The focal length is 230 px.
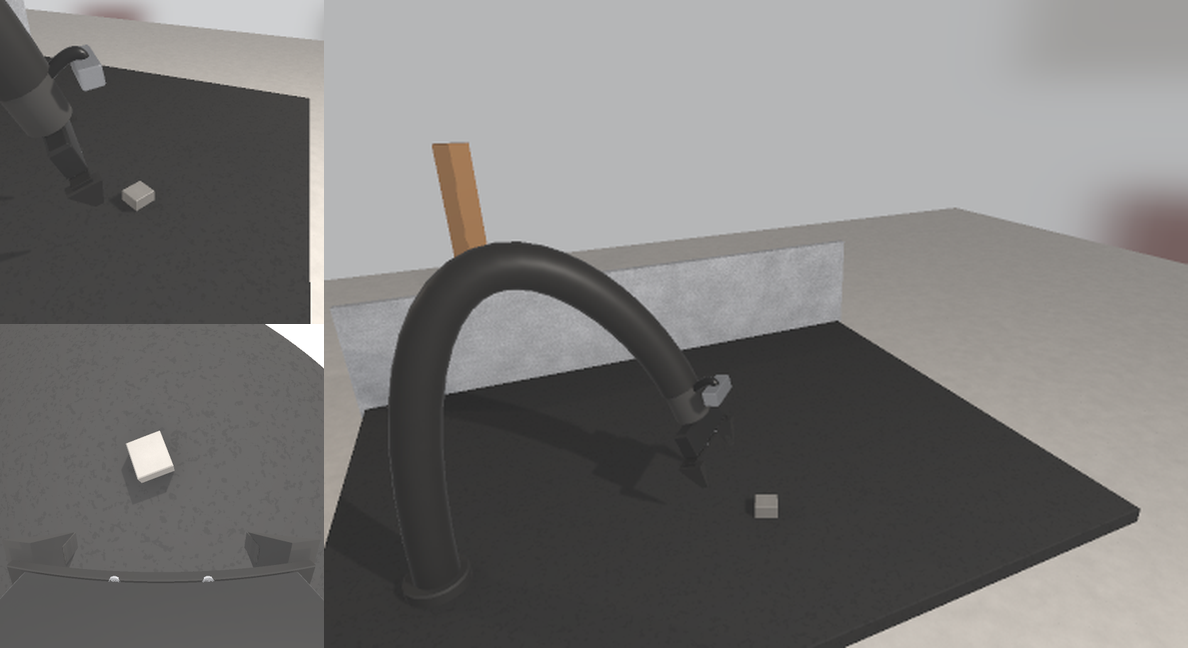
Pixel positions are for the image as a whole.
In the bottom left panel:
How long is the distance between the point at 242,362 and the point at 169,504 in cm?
19.6

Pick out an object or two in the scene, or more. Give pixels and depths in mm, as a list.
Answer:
- block [150, 457]: 213 mm

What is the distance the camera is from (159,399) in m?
0.25

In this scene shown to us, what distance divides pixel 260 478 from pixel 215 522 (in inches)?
2.57

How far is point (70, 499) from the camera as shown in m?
0.24

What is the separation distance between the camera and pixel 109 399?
253mm

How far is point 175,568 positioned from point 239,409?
7.21 inches

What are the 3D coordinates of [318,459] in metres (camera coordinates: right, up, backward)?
(0.177, 0.030, -0.215)

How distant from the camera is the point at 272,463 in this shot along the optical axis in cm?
22.0

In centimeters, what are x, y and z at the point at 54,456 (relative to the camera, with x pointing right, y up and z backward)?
(-12.8, 3.5, -24.9)

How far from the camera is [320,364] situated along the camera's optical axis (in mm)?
908

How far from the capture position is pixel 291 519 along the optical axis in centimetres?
20.9

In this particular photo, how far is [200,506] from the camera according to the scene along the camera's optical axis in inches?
8.74

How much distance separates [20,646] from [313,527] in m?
0.26

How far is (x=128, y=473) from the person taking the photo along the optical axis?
9.27 inches
